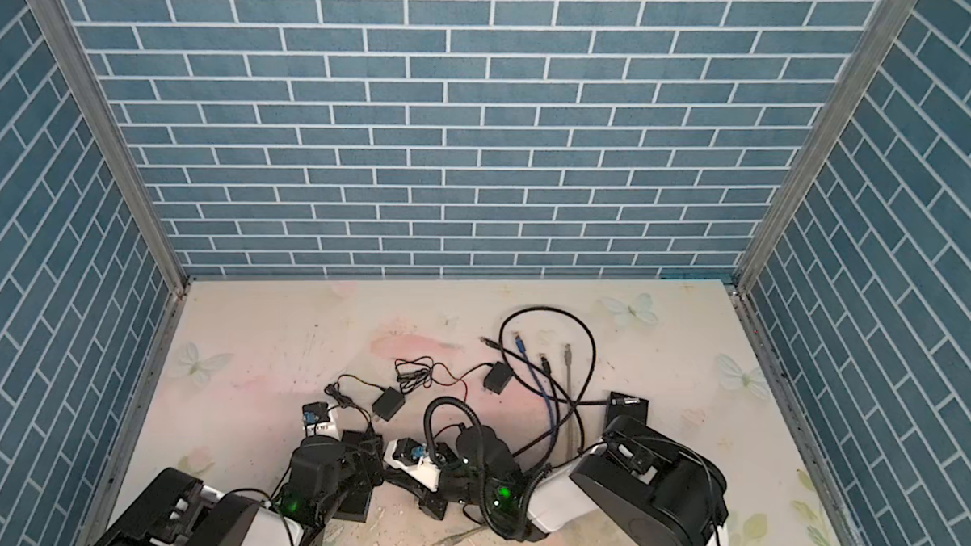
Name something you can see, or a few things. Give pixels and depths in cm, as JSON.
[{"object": "black ethernet cable gold plug", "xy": [501, 348], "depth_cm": 111.4}, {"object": "left black power adapter", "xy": [391, 402], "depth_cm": 103.0}]
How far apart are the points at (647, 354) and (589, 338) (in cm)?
14.1
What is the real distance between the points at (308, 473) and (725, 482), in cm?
46.6
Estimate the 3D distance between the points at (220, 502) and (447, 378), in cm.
60.6
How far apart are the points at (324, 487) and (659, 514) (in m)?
0.405
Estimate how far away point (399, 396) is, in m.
1.039
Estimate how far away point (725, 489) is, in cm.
58.5
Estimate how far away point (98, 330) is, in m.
0.992
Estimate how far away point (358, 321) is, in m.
1.176
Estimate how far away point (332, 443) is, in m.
0.773
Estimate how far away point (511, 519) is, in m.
0.779
